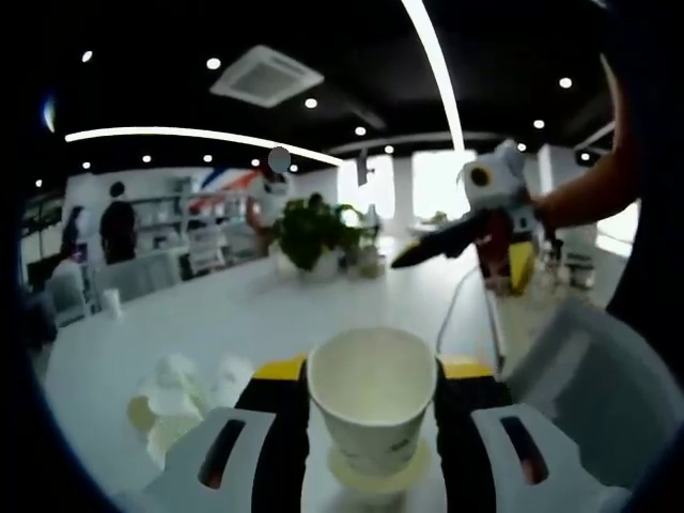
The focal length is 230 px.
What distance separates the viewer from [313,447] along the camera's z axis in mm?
190

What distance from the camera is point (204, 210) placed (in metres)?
4.117

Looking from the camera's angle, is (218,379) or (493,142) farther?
(493,142)

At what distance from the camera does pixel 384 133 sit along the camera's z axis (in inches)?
171.64

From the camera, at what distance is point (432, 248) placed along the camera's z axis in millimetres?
288

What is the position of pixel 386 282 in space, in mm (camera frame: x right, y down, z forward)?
(80, 70, 798)

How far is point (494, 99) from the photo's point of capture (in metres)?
2.426

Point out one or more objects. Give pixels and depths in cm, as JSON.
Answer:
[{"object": "potted plant", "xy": [310, 235], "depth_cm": 72.1}]

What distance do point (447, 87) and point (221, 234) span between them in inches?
129.76

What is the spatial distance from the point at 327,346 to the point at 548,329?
0.286 metres

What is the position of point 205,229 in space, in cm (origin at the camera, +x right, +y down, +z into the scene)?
(-202.2, -42.7, 238.7)

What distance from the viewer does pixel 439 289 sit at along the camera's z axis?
701 millimetres

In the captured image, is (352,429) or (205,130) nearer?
(352,429)

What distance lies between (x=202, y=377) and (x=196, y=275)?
9.122ft

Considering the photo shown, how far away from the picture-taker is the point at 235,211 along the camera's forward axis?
13.804ft

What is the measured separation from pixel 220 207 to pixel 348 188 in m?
3.304

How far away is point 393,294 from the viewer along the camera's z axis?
675 millimetres

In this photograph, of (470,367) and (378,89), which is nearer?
(470,367)
